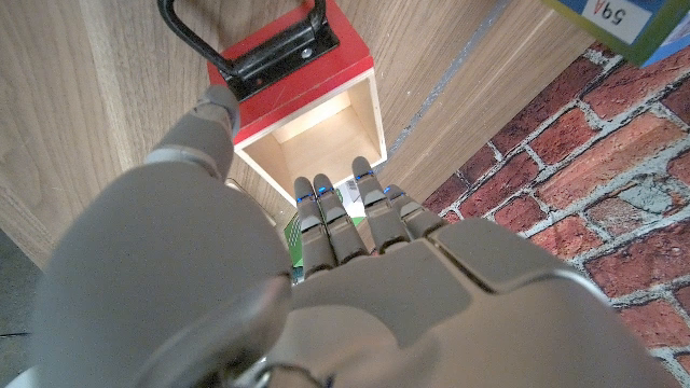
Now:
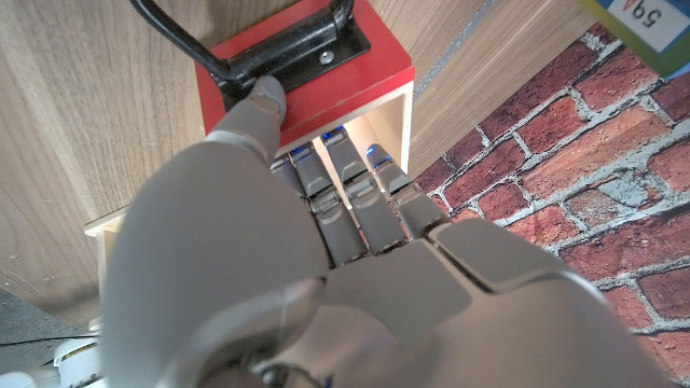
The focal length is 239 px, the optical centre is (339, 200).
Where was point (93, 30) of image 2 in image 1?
[160, 52]
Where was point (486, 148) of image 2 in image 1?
[499, 162]
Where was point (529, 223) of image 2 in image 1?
[549, 236]
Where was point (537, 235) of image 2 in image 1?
[558, 248]
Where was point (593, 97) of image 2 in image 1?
[602, 107]
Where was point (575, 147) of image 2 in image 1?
[589, 156]
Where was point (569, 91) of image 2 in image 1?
[577, 103]
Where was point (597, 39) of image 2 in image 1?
[600, 54]
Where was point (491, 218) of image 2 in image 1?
[508, 232]
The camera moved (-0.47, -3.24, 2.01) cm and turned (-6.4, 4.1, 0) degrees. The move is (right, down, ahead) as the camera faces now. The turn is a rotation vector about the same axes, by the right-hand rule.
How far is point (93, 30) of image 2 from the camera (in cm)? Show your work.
Same point in image 1: (160, 52)
Lens distortion: small, but non-square pixels can throw off triangulation
Depth by eye: about 14.6 cm
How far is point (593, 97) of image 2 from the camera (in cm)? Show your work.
Same point in image 1: (602, 107)
Lens distortion: small, but non-square pixels can throw off triangulation
Depth by eye: about 38.3 cm
